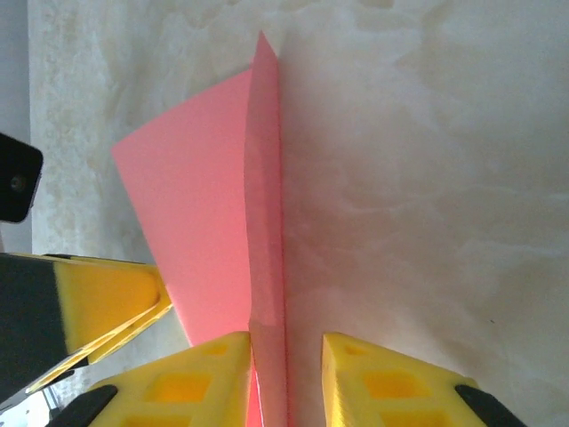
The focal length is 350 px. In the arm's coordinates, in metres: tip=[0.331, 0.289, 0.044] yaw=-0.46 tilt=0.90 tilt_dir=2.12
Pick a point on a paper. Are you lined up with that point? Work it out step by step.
Paper: pixel (204, 159)
Where the gripper would land if lowered straight down: (359, 321)
Error right in the picture ≈ -0.086 m
Error up in the picture ≈ 0.061 m
Picture right, in the arm's axes = (cos(yaw), sin(yaw)) = (cos(-0.46), sin(-0.46)) = (0.896, -0.444)
Picture up, in the arm's axes = (-sin(yaw), cos(yaw)) = (0.444, 0.896)
Move = error right * picture right + error up * picture up = -0.086 * (0.896, -0.444) + 0.061 * (0.444, 0.896) = (-0.050, 0.093) m
Goal = tip + move = (0.331, 0.289) + (-0.050, 0.093) = (0.281, 0.382) m
Distance to move = sqrt((-0.050)^2 + 0.093^2) = 0.106 m
Lined up (within 0.02 m)? 0.106 >= 0.02, so no
